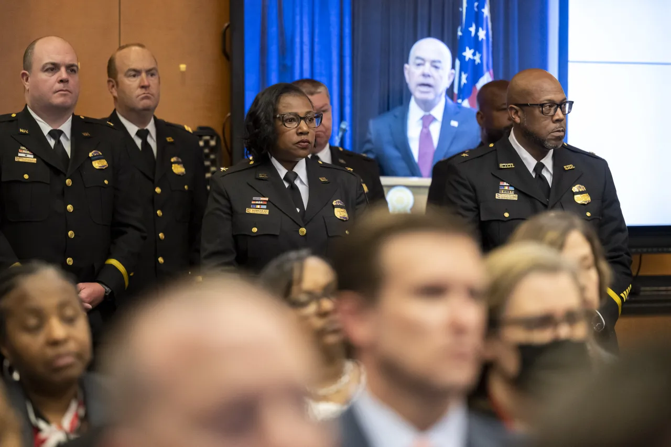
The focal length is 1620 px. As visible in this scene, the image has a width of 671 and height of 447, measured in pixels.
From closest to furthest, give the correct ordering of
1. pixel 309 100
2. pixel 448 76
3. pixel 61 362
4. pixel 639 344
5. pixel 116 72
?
pixel 639 344, pixel 61 362, pixel 309 100, pixel 116 72, pixel 448 76

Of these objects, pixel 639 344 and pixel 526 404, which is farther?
pixel 526 404

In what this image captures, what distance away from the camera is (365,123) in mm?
9867

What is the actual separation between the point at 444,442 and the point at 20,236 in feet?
15.0

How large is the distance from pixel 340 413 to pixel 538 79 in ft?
16.6

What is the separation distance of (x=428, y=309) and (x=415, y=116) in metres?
7.82

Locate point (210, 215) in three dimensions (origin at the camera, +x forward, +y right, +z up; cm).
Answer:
(645, -49, 3)

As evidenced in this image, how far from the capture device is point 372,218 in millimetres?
2496

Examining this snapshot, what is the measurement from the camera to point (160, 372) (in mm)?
1487

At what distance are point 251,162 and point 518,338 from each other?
12.7 ft

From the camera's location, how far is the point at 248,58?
9609mm

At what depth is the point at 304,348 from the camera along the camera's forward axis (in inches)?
65.1

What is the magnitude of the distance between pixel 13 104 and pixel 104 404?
21.9 feet

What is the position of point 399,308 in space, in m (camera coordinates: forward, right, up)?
(2.25, 0.09, -0.12)

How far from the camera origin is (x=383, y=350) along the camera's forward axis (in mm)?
2254

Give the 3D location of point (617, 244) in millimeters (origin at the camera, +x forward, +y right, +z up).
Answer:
(7090, 1234, -94)

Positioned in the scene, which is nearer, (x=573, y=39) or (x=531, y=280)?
(x=531, y=280)

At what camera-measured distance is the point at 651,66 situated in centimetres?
1062

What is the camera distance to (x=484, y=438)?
7.25 ft

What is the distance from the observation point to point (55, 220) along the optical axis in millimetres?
6641

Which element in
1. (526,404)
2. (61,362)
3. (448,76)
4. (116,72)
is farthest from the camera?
(448,76)

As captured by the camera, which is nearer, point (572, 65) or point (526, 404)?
point (526, 404)

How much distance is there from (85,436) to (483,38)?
795 centimetres
